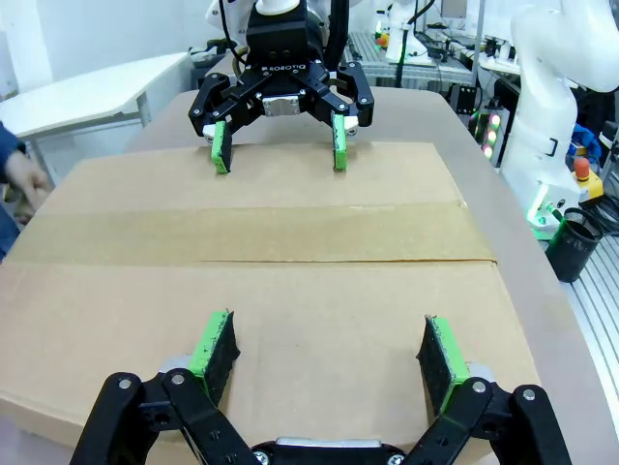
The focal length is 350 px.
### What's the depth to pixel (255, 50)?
I'd say 10.6 inches.

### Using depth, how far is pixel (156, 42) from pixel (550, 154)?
It's about 95.7 inches.

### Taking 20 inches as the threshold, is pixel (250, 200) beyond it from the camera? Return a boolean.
false

